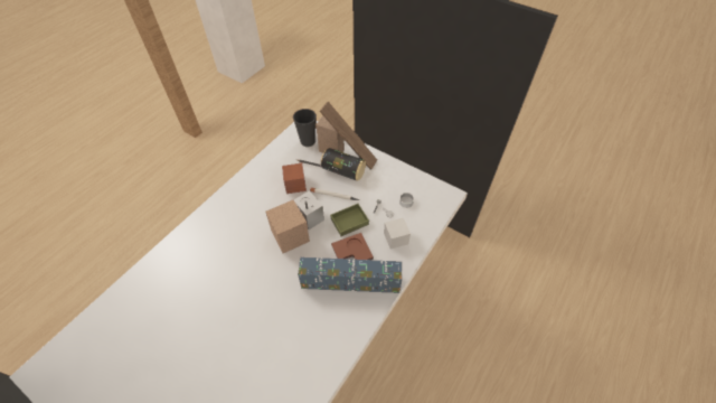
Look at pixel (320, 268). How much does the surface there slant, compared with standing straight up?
around 90 deg
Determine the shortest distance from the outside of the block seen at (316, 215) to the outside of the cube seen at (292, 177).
around 5.5 cm
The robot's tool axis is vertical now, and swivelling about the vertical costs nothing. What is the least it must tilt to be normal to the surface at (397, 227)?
around 0 deg
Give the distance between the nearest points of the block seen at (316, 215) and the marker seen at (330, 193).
around 4.4 cm
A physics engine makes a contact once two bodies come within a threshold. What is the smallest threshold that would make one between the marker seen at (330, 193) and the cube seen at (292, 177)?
around 1.1 cm
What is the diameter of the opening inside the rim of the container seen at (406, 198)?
around 3.7 cm
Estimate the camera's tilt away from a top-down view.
around 37 deg
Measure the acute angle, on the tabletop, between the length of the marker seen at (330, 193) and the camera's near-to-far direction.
around 74 deg
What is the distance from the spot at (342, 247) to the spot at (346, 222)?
around 8.9 cm
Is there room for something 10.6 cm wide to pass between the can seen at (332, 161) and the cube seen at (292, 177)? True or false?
false
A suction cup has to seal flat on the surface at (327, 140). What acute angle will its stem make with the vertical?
around 90 deg
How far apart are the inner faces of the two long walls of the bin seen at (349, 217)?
around 6.1 cm
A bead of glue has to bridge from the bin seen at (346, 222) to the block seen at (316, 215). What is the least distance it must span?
around 1.7 cm
